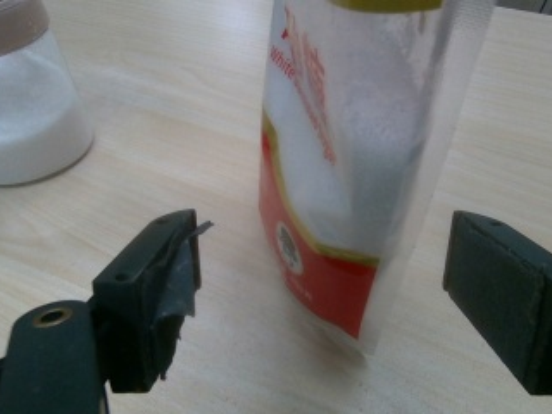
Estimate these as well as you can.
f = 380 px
Estimate how far from the lens the surface at (9, 133) is. [millimetres] Format: JSON
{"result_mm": 203}
The surface at (180, 288) closer than the surface at (271, 295)? Format: JSON
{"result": true}
What distance is the surface at (38, 168) from the camera at? [millimetres] Format: JSON
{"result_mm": 223}
Camera distance of the surface at (206, 102)? [millimetres] Format: JSON
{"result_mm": 297}
How far are the surface at (9, 133) and the surface at (180, 288) from each other? [millimetres] Format: JSON
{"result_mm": 180}
